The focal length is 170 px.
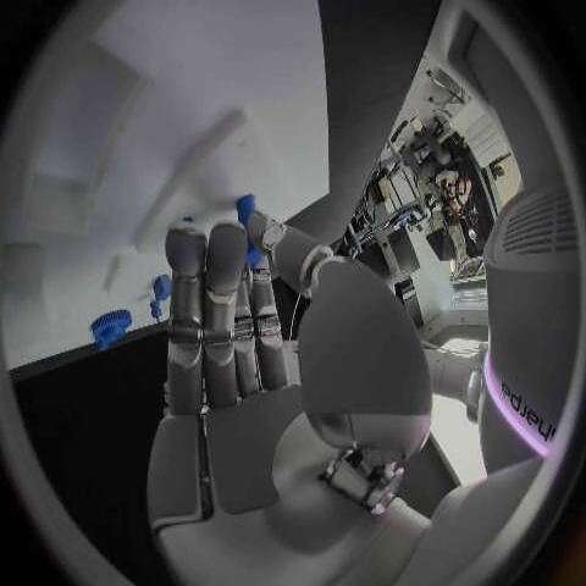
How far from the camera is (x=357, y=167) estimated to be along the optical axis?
0.182 meters

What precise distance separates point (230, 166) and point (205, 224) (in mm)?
52

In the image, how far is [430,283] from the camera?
2.419 metres

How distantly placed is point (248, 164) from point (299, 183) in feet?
0.237

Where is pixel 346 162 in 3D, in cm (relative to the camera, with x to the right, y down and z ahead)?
(6.7, -12.2, 16.4)

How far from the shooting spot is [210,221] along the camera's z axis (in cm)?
13.1

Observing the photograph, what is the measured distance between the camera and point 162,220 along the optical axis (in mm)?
94

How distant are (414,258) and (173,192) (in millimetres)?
1427

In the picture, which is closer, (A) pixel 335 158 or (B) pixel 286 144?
(B) pixel 286 144

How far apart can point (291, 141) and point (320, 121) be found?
0.025m

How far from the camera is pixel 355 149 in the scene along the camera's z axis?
0.476 ft

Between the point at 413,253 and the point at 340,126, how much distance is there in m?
1.317

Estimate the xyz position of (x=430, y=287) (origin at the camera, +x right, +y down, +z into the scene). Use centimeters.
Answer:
(267.0, -7.4, 242.7)

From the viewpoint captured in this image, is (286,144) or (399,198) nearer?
(286,144)

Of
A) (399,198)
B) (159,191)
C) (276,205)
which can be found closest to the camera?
(159,191)

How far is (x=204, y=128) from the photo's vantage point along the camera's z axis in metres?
0.061

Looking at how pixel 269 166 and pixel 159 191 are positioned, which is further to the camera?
pixel 269 166

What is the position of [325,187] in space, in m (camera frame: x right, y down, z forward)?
(0.047, -0.108, 0.191)

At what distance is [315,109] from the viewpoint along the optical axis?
0.270 feet

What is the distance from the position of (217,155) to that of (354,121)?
0.380ft

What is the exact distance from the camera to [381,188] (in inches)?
41.52

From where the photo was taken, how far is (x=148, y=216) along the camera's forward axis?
0.083m

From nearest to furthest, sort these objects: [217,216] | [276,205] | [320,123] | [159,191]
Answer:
[159,191], [320,123], [217,216], [276,205]
